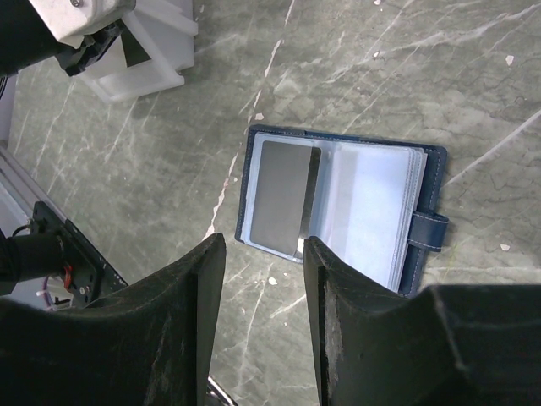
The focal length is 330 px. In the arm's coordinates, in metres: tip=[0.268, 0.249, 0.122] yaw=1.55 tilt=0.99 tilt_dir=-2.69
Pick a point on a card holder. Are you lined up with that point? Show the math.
Card holder: at (428, 226)
Going straight down, the gripper lands at: (353, 219)
Gap right in the image ≈ 0.048 m
Gap up in the image ≈ -0.001 m
Image right, in the arm's axes = (cos(yaw), sin(yaw)) = (cos(1.55), sin(1.55)) = (0.021, 1.000)
Image up, in the arm's axes = (-sin(yaw), cos(yaw)) = (-1.000, 0.021)
Move = gap right × image right + gap up × image up = 0.048 × (0.021, 1.000) + (-0.001) × (-1.000, 0.021) = (0.002, 0.048) m
Goal = tip + move = (0.268, 0.249) + (0.002, 0.048) = (0.270, 0.297) m
Length of the move = √(0.002² + 0.048²) = 0.048 m
Lined up (within 0.02 m)? 0.048 ≥ 0.02, so no
